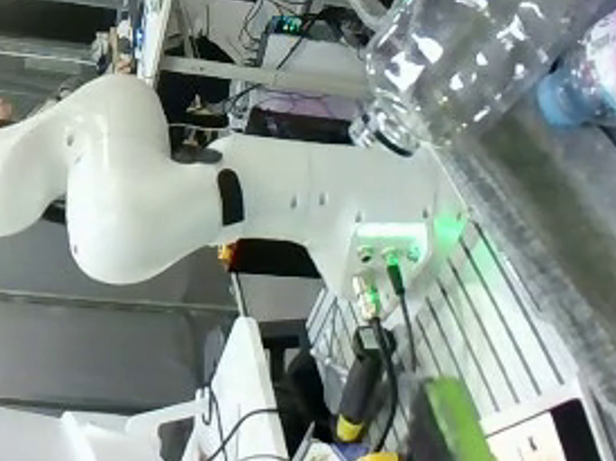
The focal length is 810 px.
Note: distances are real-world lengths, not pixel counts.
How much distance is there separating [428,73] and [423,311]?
488 mm

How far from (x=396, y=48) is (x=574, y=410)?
1.153 ft

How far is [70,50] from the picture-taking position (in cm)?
506.4

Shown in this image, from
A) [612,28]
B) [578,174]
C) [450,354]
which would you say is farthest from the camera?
[450,354]

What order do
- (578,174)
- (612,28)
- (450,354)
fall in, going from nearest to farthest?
(612,28) → (578,174) → (450,354)

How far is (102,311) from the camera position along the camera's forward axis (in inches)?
148.90

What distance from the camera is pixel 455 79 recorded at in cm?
44.0

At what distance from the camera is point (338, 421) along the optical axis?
996 mm

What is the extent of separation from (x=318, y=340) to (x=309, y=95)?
130.0cm

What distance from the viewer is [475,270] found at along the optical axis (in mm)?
811

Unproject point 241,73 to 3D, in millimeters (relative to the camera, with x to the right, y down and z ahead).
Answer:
(-190, -461, 2330)

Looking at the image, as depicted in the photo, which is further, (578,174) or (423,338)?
(423,338)

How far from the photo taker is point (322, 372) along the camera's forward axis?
43.71 inches

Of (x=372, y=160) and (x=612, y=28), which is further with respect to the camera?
(x=372, y=160)

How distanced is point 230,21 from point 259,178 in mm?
1757

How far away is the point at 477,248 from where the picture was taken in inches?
31.83

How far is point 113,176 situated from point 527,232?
480 millimetres

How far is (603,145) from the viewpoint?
436 millimetres

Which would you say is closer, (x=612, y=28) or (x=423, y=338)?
(x=612, y=28)

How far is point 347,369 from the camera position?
1.026 meters

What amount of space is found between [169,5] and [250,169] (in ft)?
4.844

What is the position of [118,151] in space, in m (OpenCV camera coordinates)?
(-0.186, -0.077, 0.776)

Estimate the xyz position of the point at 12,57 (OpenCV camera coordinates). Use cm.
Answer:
(-181.5, -106.5, 466.0)
